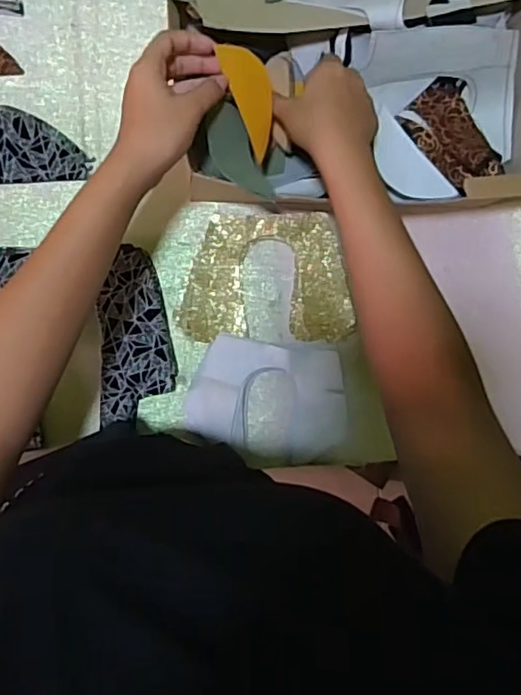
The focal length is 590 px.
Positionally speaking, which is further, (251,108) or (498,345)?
(498,345)

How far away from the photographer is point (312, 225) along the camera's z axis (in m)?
0.576

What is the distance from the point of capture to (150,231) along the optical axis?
569 mm

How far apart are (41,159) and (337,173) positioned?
0.969 feet

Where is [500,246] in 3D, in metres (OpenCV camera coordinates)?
(0.252, -0.107, 0.626)

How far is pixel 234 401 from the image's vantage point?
1.880 feet

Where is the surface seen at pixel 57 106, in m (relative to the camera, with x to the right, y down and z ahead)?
(-0.201, -0.239, 0.550)

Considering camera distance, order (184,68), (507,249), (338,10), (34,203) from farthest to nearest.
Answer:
(507,249) → (34,203) → (338,10) → (184,68)

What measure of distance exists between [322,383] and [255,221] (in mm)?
175

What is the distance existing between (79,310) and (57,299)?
0.022 meters

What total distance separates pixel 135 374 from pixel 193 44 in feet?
0.988

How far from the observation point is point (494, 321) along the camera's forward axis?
640 millimetres

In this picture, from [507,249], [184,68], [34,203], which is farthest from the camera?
[507,249]

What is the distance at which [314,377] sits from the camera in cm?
59.9

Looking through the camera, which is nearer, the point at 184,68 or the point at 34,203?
the point at 184,68

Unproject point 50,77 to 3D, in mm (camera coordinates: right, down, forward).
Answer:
(-209, -268, 547)

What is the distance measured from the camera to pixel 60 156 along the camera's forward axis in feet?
1.781

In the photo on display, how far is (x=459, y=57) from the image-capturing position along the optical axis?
511 millimetres

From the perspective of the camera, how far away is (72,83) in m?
0.552

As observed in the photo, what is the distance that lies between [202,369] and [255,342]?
5.8 centimetres

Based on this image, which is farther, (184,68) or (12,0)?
(12,0)

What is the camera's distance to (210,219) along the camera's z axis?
57.2cm

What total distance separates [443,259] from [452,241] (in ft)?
0.069
